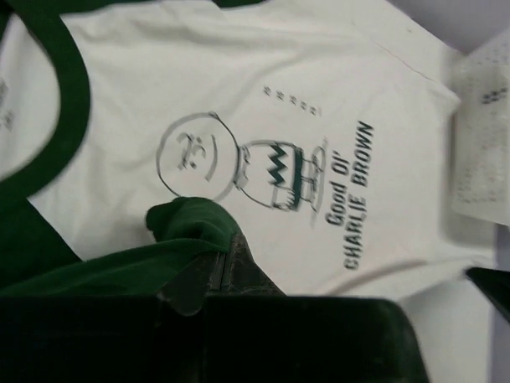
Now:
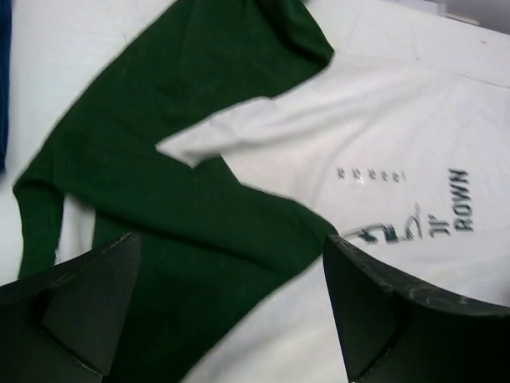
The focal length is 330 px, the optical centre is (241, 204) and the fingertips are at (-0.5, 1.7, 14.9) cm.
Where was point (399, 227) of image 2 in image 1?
[307, 151]
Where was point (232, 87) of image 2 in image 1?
out of view
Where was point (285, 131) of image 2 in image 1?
[224, 34]
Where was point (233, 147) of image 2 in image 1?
[176, 32]
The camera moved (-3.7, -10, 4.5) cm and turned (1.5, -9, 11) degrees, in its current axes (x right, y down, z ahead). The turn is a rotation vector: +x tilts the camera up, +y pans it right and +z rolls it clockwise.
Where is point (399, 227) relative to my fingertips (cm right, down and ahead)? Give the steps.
Same point in image 1: (307, 151)
Lens distortion: small
Without the rotation = (307, 151) rotated by (-1.5, 9, -11) degrees = (351, 141)
Shift in y = 141 - 227 = -86 px
Pixels from centre = 141 - 204 = -63 px
Depth = (focal length * move down - pixels from centre * move ahead) / shift = (330 * (-10) - (-63) * 4.5) / (-86) = (-3300 - (-283.5)) / (-86) = -3016.5 / (-86) = 35.1 cm
Right of the camera = (x - centre x) * depth / focal length = (399 - 241) * 35.1 / 330 = 16.8 cm
Down from the camera = (y - centre y) * depth / focal length = (227 - 204) * 35.1 / 330 = 2.4 cm
Offset = (right, down, depth) - fingertips = (16.8, 2.4, 35.1) - (-0.5, 1.7, 14.9) = (17.3, 0.7, 20.2) cm
If I closed now, would that point be between the fingertips? no
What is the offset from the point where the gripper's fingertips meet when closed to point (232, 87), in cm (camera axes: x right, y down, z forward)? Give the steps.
Same point in image 1: out of view, so can't triangulate
Depth by eye ~ 29.4 cm
Right of the camera = (x - centre x) * depth / focal length = (232 - 241) * 29.4 / 330 = -0.8 cm
Down from the camera = (y - centre y) * depth / focal length = (87 - 204) * 29.4 / 330 = -10.4 cm
Offset = (right, down, depth) - fingertips = (-0.8, -10.4, 29.4) - (-0.5, 1.7, 14.9) = (-0.3, -12.1, 14.5) cm
If I closed now, would that point be between the fingertips? no
